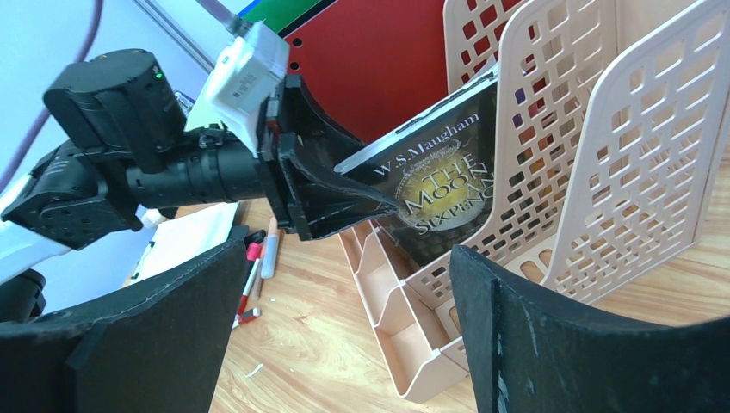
How far ahead of your fingertips is the book at x=427, y=163, counting only the way the gripper faces in cm? A rough figure will do. Don't use digits. -> Fifteen centimetres
The book at x=427, y=163, relative to the gripper: left side or right side? -> Right
